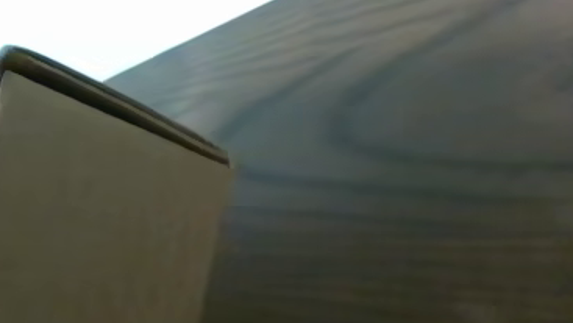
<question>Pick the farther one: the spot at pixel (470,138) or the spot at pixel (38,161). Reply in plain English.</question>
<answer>The spot at pixel (470,138) is further.</answer>
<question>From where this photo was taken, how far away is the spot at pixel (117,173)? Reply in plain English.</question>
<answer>Close to 7.1cm.</answer>
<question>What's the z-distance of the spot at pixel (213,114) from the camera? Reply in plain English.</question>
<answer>32.0cm from the camera.</answer>
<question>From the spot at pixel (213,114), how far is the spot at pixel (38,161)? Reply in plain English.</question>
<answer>25.9cm</answer>
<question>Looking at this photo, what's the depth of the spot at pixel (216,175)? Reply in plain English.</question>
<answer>About 8.5cm from the camera.</answer>
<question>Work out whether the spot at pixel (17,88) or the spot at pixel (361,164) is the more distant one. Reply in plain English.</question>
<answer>It's the spot at pixel (361,164).</answer>
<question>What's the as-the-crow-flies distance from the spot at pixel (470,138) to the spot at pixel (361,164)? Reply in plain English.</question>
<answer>Somewhere around 4.7cm.</answer>
